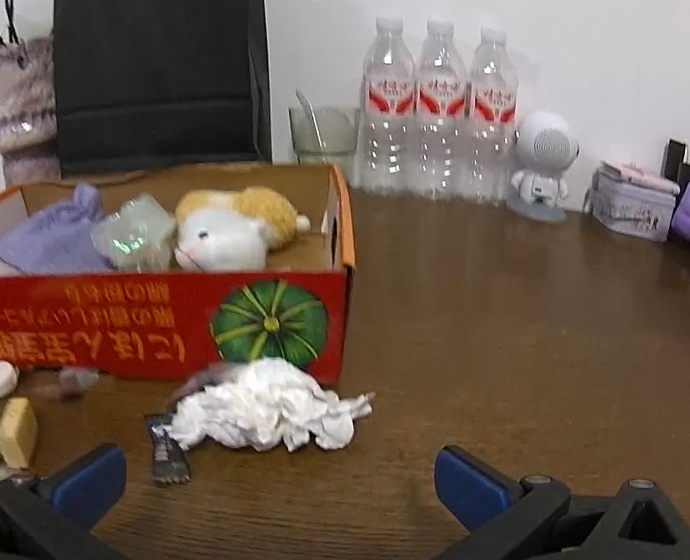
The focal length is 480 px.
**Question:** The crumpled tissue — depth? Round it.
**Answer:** 20 cm.

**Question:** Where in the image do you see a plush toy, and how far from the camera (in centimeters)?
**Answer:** [230, 233], 32 cm

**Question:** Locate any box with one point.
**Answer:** [127, 323]

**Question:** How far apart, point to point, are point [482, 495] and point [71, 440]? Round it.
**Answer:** 20 cm.

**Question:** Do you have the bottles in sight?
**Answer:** Yes.

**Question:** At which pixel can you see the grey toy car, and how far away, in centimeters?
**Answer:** I can't find the grey toy car in this picture.

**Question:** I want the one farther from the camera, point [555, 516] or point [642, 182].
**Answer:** Point [642, 182].

